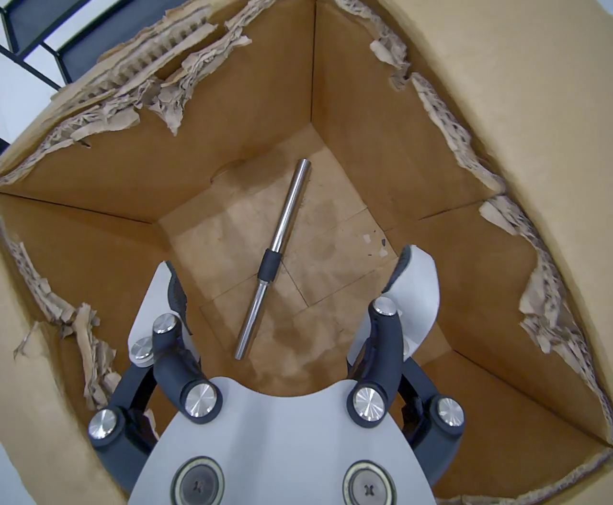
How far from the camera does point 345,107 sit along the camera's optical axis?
166 mm

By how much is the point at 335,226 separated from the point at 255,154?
115 mm

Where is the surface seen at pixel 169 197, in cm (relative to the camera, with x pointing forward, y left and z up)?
(22.8, 12.3, 5.1)

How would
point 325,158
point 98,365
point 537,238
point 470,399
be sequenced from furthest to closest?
1. point 325,158
2. point 470,399
3. point 98,365
4. point 537,238

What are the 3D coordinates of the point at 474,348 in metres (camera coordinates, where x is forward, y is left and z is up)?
(0.189, -0.156, -0.086)

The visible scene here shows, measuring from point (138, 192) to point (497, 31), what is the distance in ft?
0.820

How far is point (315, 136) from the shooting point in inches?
9.67

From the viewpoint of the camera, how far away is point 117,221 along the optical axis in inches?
8.08

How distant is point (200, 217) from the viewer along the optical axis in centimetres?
25.7

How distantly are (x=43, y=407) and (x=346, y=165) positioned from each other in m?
0.269

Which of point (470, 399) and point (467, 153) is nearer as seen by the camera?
point (467, 153)

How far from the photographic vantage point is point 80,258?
0.153 meters

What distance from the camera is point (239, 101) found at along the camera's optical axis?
6.33 inches

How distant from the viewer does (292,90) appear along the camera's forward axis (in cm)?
17.8

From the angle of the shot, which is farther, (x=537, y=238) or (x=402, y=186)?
(x=402, y=186)

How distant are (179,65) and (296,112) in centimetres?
12.0

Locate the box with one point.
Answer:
(431, 119)

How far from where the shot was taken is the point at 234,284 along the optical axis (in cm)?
25.3
